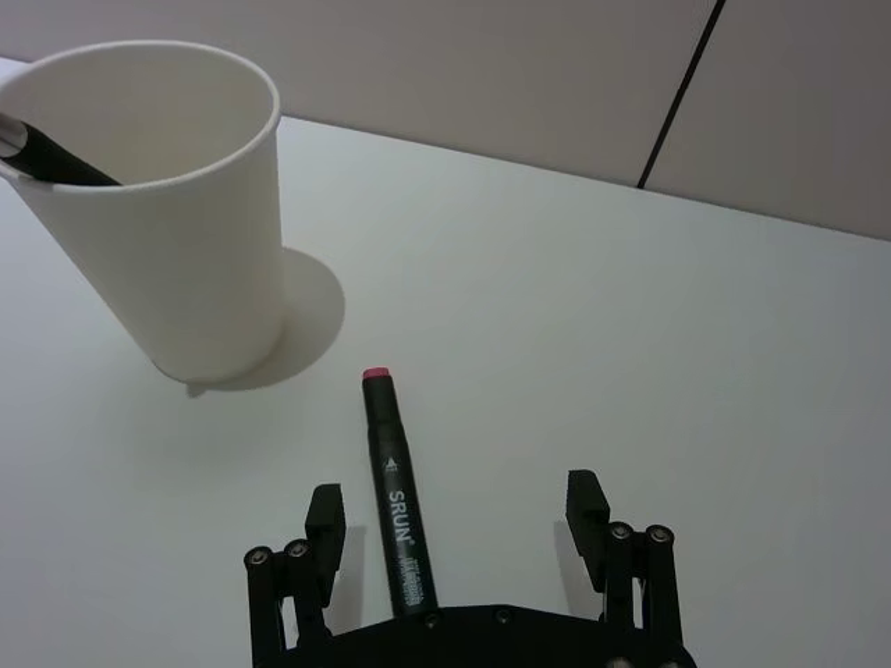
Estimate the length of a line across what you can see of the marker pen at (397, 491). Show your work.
True size: about 1.5 cm
Edge pixels: (376, 495), (416, 489)
Apparent size = sqrt((416 - 376)^2 + (495 - 489)^2) = 40 px
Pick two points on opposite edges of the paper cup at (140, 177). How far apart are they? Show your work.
True size: about 11.6 cm
Edge pixels: (137, 42), (144, 350)
Apparent size = sqrt((144 - 137)^2 + (350 - 42)^2) = 308 px
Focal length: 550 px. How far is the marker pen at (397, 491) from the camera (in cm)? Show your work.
Distance from the camera = focal length * true size / apparent size = 550 * 1.5 / 40 = 20.6 cm
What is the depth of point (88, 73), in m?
0.191
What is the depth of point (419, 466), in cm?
22.9
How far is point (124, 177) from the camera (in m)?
0.214
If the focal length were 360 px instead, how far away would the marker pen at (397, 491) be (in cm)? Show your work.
Distance from the camera = focal length * true size / apparent size = 360 * 1.5 / 40 = 13.5 cm
